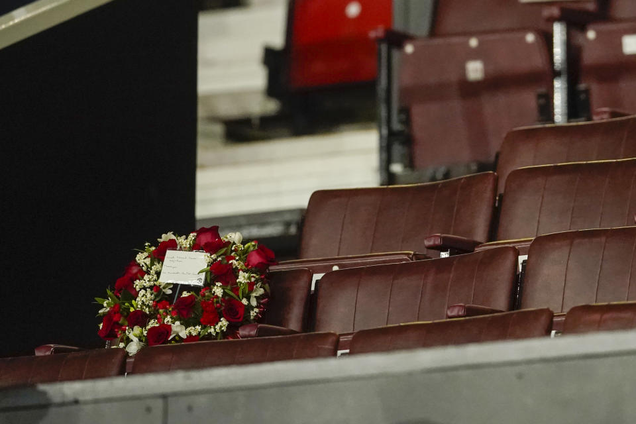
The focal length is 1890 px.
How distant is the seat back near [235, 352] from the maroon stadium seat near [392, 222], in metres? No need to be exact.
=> 0.95 metres
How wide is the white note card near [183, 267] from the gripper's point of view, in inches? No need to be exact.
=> 4 inches
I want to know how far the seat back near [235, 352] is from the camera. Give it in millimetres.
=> 4132 millimetres
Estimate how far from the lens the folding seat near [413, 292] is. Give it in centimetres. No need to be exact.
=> 445 centimetres
